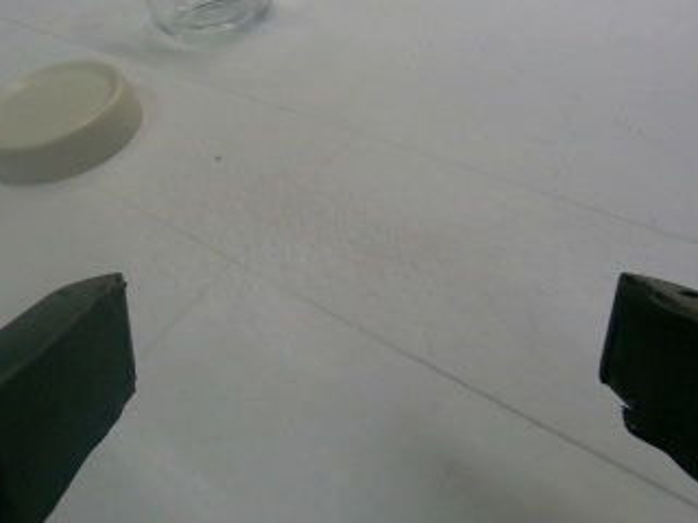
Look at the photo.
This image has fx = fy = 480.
<question>depth of pixel (11, 208)
[cm]</question>
<answer>22.1 centimeters</answer>
<question>Guess how far pixel (175, 378) is from the lens. [cm]</question>
<answer>16.2 centimeters</answer>
<question>Pixel (347, 31) is less than 71 centimeters from camera, true? (yes/no)</question>
<answer>yes</answer>
<question>Of pixel (221, 223) and pixel (696, 57), which has the smaller depth?</question>
<answer>pixel (221, 223)</answer>
<question>So how far is pixel (11, 208) from pixel (411, 434) in cm?</question>
<answer>21.4 centimeters</answer>
<question>How far back from the lens is pixel (411, 434) in cm?</question>
<answer>14.6 centimeters</answer>
